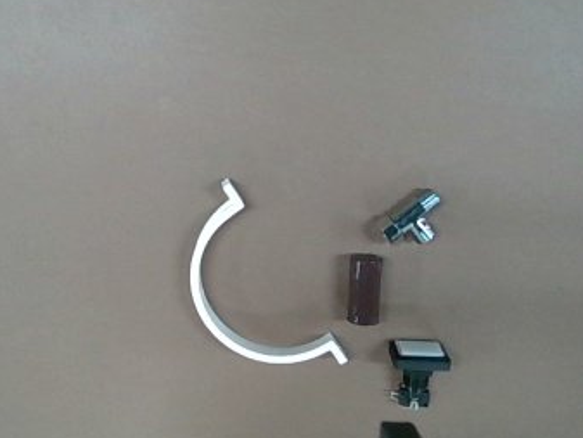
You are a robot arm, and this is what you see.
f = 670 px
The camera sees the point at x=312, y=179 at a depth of 0.614 metres.
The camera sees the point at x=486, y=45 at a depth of 0.602 metres.
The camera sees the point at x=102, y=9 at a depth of 0.574 metres.
